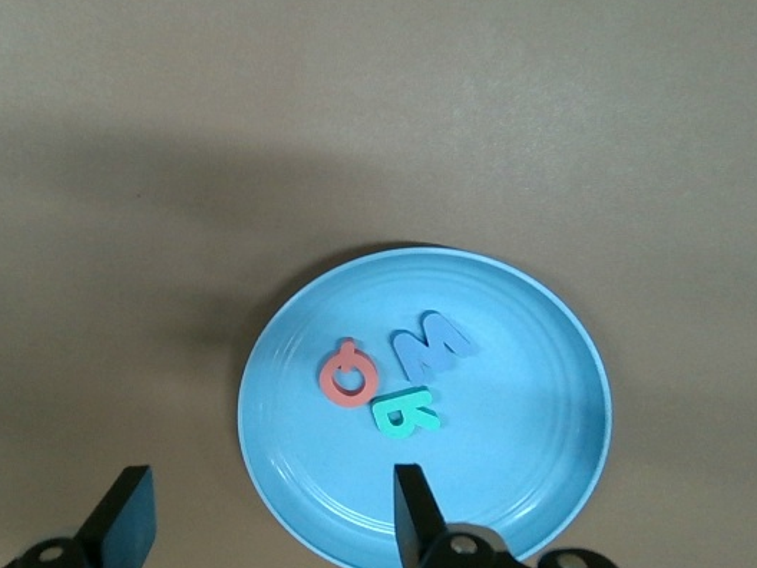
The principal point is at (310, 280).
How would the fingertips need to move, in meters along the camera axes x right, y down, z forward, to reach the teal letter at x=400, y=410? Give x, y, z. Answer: (0.062, 0.013, 0.146)
